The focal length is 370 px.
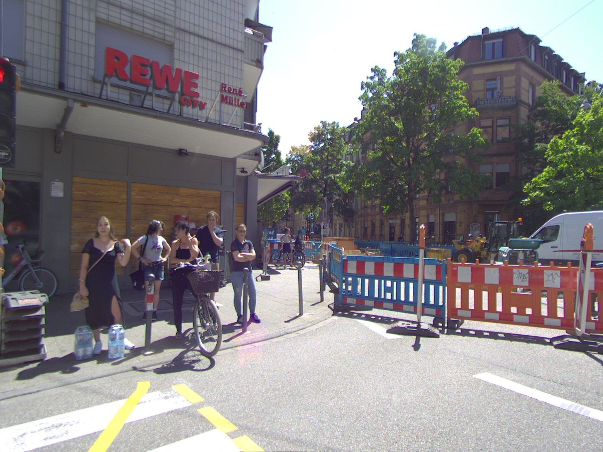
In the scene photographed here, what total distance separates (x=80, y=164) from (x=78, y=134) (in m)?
0.68

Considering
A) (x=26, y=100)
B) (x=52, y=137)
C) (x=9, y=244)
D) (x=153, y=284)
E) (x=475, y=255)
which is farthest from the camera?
(x=475, y=255)

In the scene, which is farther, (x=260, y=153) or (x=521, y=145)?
(x=521, y=145)

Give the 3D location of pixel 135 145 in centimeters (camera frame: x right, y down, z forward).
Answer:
(-398, -186, 876)

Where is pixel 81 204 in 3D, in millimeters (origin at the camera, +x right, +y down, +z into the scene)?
(-4808, -457, 7952)

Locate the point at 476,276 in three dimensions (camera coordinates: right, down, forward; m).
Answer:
(2.97, 0.82, 6.43)

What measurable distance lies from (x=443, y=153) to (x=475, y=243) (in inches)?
510

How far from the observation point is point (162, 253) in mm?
6241

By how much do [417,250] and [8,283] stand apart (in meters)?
25.5

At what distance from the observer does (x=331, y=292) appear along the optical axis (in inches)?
341

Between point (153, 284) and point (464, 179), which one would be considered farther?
point (464, 179)

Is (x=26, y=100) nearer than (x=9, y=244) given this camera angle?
Yes

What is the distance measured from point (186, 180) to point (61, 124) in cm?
294

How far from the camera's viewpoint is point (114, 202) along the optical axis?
27.7 feet

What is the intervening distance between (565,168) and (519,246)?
18823mm

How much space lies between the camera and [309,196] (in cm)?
5371

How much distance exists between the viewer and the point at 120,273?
4.62m

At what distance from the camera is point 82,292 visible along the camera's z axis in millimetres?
7711

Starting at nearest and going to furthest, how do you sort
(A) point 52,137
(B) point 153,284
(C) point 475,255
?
(B) point 153,284, (A) point 52,137, (C) point 475,255

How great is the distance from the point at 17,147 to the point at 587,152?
2525 cm

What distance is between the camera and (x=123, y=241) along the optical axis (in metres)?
4.76

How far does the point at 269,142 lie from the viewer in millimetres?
9321

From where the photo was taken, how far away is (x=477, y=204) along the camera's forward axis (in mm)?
32155
